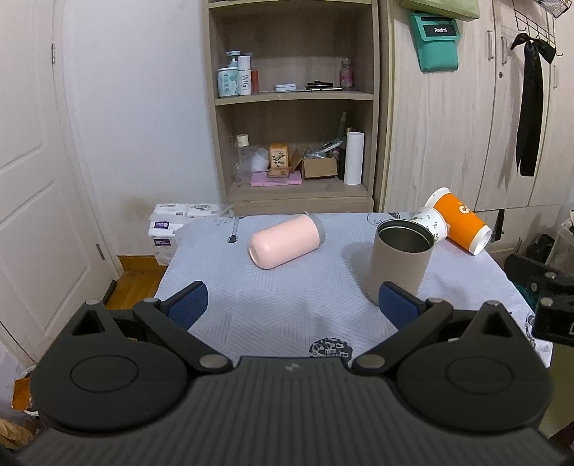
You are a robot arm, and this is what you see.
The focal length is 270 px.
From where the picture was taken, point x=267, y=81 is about 92.6 cm away.
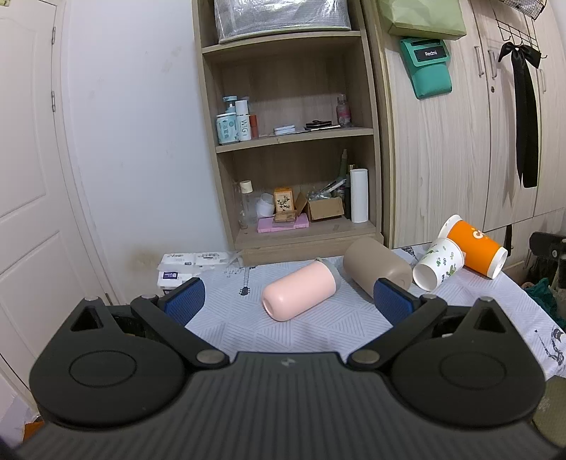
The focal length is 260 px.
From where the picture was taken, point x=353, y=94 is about 83.6 cm away.
